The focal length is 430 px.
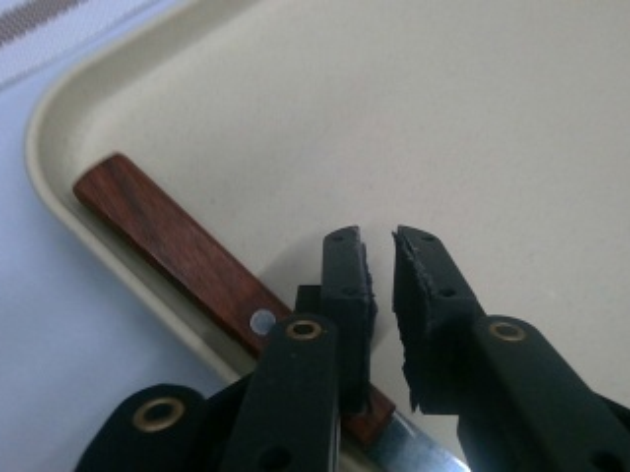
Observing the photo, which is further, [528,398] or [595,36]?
[595,36]

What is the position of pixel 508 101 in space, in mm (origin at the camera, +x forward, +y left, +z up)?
(153, -71, 50)

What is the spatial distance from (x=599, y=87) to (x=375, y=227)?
11.4cm

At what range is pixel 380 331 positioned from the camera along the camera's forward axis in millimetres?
117

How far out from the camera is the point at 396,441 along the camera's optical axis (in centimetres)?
10.0

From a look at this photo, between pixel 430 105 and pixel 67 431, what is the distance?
0.465 ft

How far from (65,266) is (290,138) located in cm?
7.3

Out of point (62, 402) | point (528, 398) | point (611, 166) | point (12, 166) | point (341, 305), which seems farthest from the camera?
point (611, 166)

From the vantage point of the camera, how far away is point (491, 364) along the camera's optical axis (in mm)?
61

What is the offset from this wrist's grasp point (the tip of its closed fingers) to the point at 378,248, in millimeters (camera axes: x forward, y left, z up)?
(13, -3, 4)

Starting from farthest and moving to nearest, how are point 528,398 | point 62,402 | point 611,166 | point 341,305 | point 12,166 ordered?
point 611,166
point 12,166
point 62,402
point 341,305
point 528,398

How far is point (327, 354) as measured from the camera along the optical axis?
0.210 feet

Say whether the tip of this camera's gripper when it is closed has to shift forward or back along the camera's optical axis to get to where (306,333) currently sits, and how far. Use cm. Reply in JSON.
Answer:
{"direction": "back", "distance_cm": 4.1}

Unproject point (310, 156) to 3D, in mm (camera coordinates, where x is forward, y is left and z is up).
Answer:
(135, 1, 25)

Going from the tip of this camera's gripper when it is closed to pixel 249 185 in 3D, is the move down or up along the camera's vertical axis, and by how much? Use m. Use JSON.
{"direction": "up", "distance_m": 0.023}

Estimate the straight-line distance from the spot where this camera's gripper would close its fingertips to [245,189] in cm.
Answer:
4.6

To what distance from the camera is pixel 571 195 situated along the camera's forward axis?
14.0 cm

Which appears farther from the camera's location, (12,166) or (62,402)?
(12,166)

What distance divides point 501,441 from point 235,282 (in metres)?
0.070

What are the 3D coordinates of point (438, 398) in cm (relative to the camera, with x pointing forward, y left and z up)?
(7.6, -2.2, -3.0)

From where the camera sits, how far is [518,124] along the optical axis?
0.149 m

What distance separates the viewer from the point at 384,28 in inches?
6.27

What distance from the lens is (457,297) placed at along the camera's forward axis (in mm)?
72

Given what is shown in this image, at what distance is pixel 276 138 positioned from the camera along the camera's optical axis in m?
0.136

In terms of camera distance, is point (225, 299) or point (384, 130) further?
point (384, 130)

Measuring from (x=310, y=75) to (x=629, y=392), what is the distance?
139 millimetres
